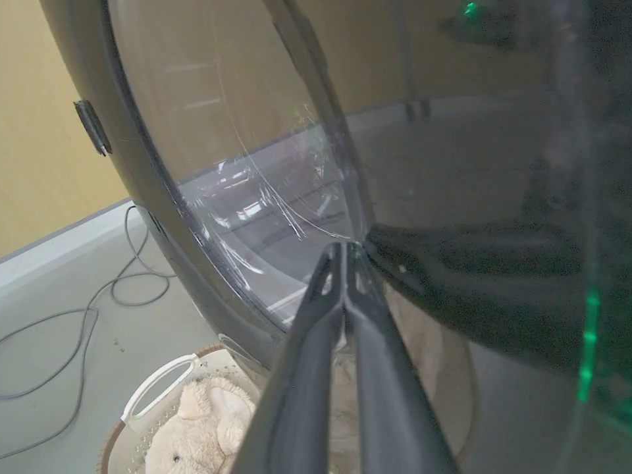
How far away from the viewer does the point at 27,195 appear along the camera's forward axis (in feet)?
2.857

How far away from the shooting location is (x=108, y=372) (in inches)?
26.78

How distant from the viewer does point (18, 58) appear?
0.755m

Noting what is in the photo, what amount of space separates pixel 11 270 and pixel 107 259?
23.8cm

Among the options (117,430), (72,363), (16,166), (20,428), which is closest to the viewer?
(117,430)

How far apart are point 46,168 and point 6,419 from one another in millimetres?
610

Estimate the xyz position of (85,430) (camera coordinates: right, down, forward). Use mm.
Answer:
(-419, 354, 593)

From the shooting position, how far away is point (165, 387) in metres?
0.476

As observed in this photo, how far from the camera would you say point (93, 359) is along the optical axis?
0.710 m

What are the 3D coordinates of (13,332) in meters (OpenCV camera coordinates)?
(-0.728, 0.231, 0.789)

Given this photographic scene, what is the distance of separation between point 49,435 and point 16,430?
7.6 centimetres

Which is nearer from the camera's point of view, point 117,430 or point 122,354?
point 117,430

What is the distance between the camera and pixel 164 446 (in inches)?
16.61

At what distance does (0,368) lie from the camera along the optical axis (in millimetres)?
717

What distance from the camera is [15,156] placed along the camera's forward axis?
0.822 m

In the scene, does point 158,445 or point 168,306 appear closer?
point 158,445

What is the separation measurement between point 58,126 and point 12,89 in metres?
0.121
